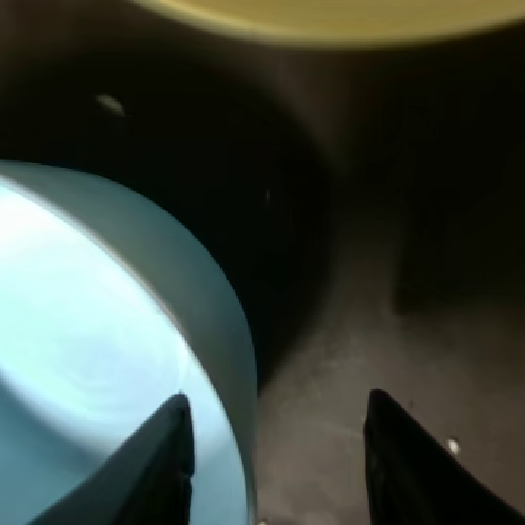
Question for the scene: gripper goes 60 millimetres ahead in its facing direction — is the yellow plate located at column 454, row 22 still beyond it? Reply YES or NO.
NO
In the gripper's frame, what is the left/right and up/down move toward the yellow plate? (in mm) A rough figure will do. Don't use digits.
right: thirty-six millimetres, then up: seventy-five millimetres
